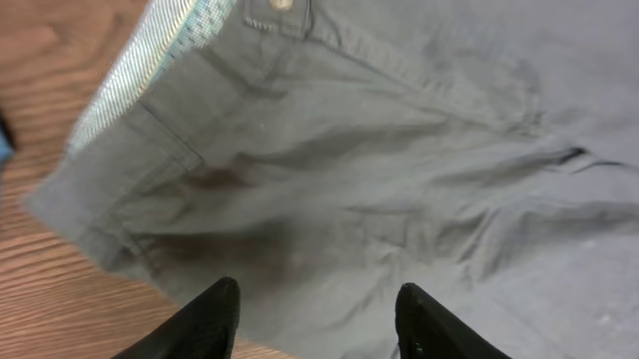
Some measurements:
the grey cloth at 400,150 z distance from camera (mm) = 233
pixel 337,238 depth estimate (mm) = 245
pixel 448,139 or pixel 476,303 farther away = pixel 476,303
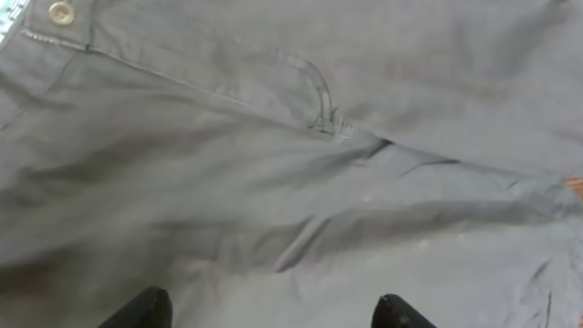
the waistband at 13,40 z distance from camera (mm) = 264
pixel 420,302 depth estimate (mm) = 353
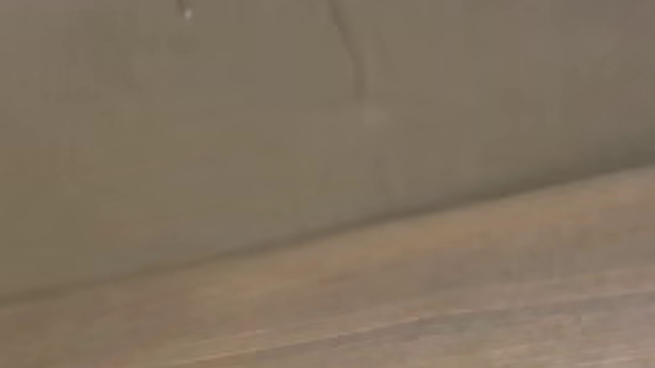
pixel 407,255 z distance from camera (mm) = 591
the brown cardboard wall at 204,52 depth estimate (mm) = 605
